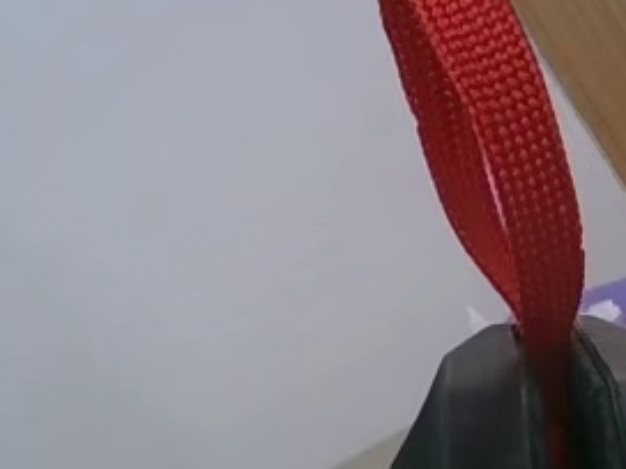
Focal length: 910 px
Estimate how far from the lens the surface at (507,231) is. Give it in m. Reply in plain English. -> The distance between the lens and the surface at (507,231) is 0.082 m.
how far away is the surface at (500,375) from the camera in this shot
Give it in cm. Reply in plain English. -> In this image, the depth of the surface at (500,375) is roughly 8.0 cm.
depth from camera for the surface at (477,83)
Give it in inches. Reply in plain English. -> From the lens, the surface at (477,83) is about 3.1 in away.
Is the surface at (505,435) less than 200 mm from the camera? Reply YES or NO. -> YES.
